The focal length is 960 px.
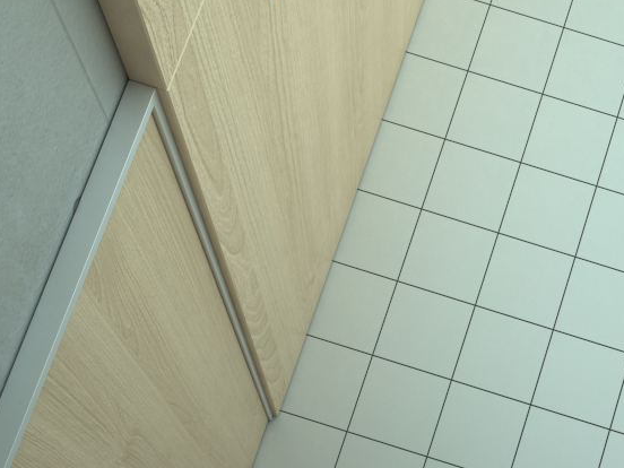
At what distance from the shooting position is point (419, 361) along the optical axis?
376 centimetres

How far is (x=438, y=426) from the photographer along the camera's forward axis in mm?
3633

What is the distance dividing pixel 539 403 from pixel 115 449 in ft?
6.69

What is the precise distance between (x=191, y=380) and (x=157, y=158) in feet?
2.47

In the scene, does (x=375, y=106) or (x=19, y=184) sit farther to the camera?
(x=375, y=106)

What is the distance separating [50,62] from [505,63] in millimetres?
2996

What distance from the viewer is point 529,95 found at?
13.9 ft

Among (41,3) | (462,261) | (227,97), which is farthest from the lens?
(462,261)

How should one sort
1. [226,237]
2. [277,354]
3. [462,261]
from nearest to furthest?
[226,237] → [277,354] → [462,261]

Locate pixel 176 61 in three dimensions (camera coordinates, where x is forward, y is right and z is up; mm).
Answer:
(1879, -230, 282)

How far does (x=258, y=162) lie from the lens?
2.55m

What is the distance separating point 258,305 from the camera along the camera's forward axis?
2918 millimetres

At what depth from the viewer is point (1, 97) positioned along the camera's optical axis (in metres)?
1.48

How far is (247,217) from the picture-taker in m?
2.57

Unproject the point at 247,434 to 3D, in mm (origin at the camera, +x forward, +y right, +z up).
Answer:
(3362, -237, -682)

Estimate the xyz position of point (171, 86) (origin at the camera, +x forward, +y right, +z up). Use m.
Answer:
(1.88, -0.24, 0.24)

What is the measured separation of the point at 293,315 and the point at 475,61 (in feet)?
4.90

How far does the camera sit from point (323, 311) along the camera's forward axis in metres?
3.87

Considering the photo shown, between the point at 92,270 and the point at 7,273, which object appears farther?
the point at 92,270

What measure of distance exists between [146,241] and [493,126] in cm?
247

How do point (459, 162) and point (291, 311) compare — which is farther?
point (459, 162)

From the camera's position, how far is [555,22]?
4.39 meters

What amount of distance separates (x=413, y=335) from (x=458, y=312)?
203 millimetres
